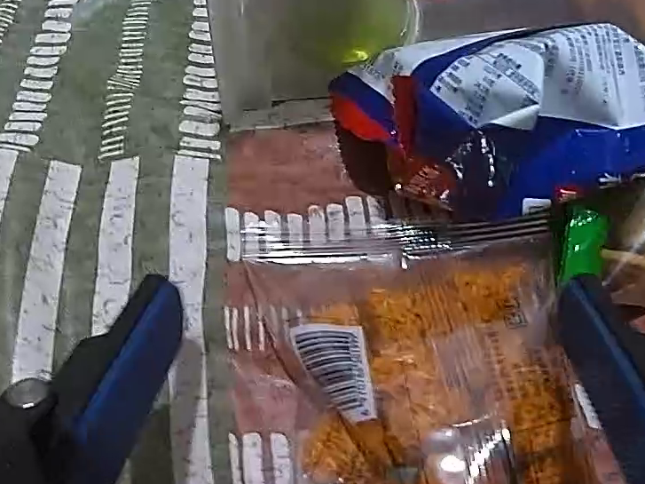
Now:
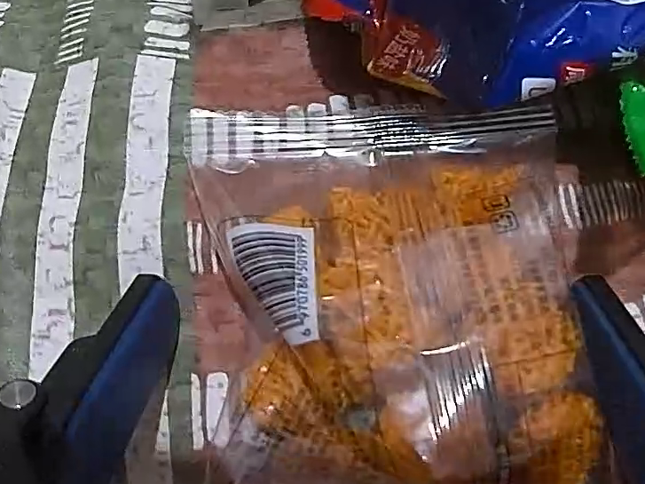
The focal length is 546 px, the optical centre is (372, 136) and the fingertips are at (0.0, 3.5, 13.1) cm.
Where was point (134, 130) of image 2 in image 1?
[175, 226]
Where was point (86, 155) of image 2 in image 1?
[133, 247]
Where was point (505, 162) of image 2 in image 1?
[511, 263]
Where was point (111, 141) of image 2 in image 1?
[155, 235]
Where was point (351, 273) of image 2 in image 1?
[394, 362]
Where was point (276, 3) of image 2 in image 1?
[297, 105]
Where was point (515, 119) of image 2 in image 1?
[518, 226]
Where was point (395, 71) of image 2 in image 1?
[418, 195]
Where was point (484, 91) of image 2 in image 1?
[492, 211]
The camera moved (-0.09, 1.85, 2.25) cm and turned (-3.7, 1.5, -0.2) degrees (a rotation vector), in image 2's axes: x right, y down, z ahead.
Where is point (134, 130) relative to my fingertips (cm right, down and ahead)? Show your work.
Same point in image 1: (175, 226)
Lens distortion: too large to triangulate
Depth by eye ≈ 13.5 cm
Right of the camera ≈ -6.3 cm
Down from the camera ≈ -0.1 cm
From the fingertips = (right, down, depth) − fingertips = (-6.3, -0.1, 13.5) − (0.0, 3.5, 13.1) = (-6.3, -3.6, 0.4) cm
Is that point where the fingertips would close? no
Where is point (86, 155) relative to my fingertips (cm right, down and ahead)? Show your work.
Same point in image 1: (133, 247)
Lens distortion: too large to triangulate
Depth by eye ≈ 13.0 cm
Right of the camera ≈ -7.6 cm
Down from the camera ≈ 0.5 cm
From the fingertips = (right, down, depth) − fingertips = (-7.6, 0.5, 13.0) − (0.0, 3.5, 13.1) = (-7.6, -3.0, -0.1) cm
Is that point where the fingertips would close? no
